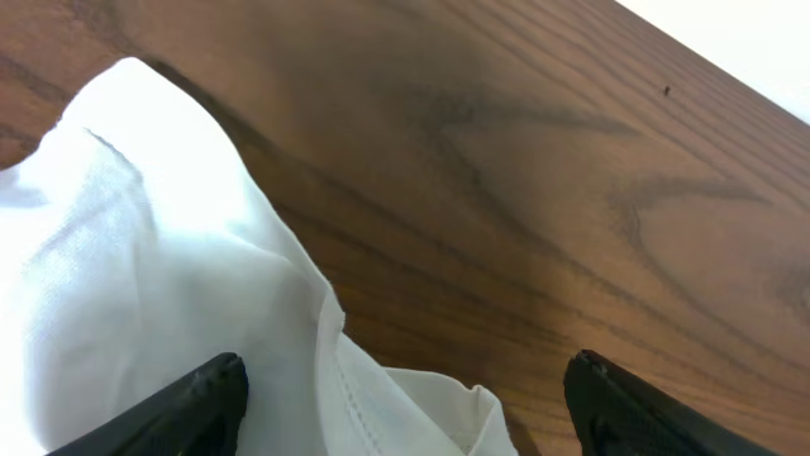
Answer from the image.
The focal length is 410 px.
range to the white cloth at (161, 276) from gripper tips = 62 millimeters
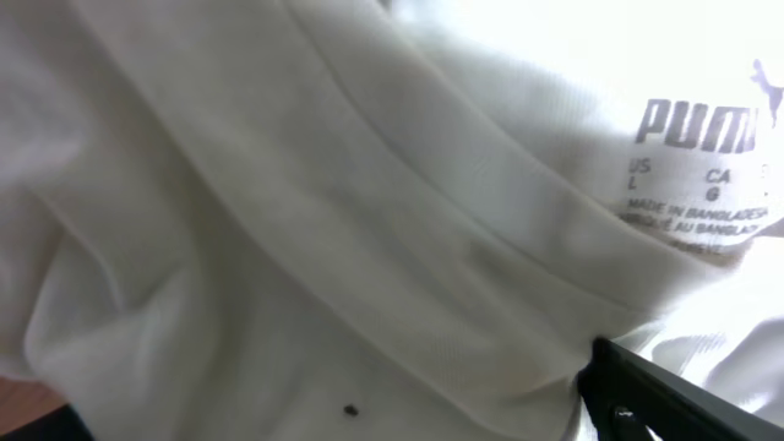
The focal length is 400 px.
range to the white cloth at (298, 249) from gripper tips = 35 millimeters
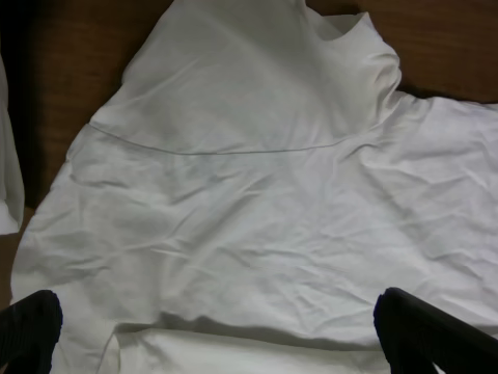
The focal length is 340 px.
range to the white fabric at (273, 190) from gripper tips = 162 millimeters
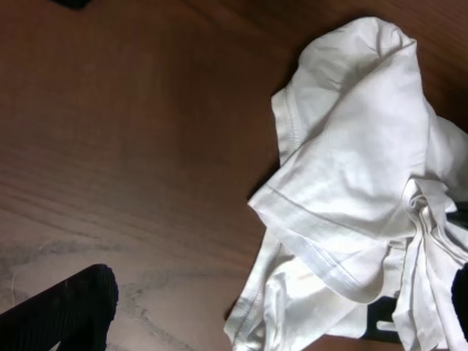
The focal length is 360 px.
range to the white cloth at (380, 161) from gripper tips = 238 millimeters
